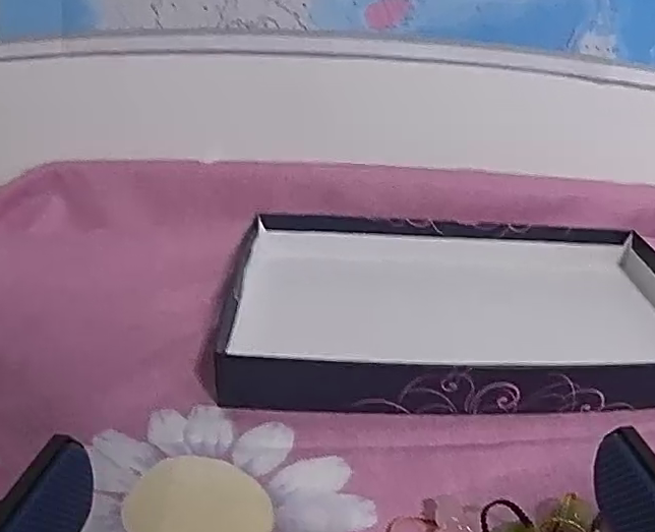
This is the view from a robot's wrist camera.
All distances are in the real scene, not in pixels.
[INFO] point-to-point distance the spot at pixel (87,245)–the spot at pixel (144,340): 6.2 inches
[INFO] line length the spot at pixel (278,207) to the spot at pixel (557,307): 9.7 inches
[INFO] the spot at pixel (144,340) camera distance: 13.9 inches
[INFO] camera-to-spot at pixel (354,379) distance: 11.6 inches
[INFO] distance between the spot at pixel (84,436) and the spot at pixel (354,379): 5.2 inches
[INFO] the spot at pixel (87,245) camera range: 18.6 inches
